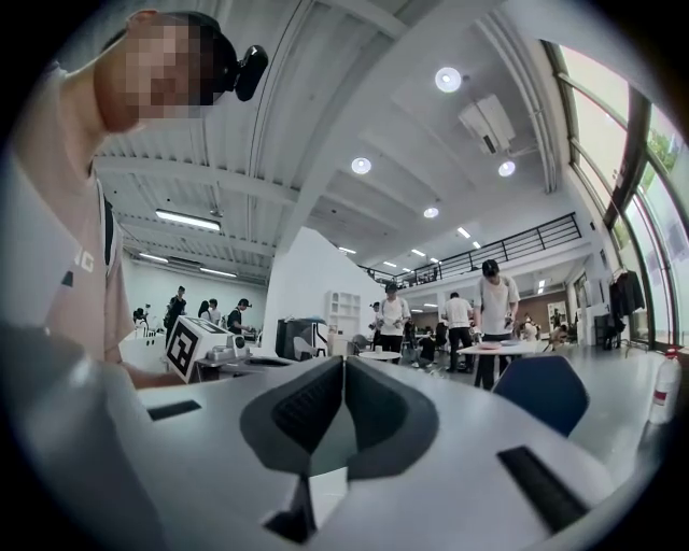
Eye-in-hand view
Pixel <215, 369> is it farther from camera than pixel <308, 129>? True or false?
Answer: false
Looking at this photo, what's the depth of pixel <238, 211>? Answer in m.
Answer: 2.28
Now find how far pixel <335, 166> is from pixel <238, 211>. Answer in m.
Answer: 1.94
Distance of pixel <229, 361> from the lens? Answer in m.
Answer: 0.16
Need depth of pixel <335, 166> from the camera. Answer in m.
Answer: 1.31
Report the depth value at pixel <294, 328>. Answer in m.
Answer: 2.63
Please report the distance between the lens and pixel <360, 345>. Answer in m.
Answer: 3.58
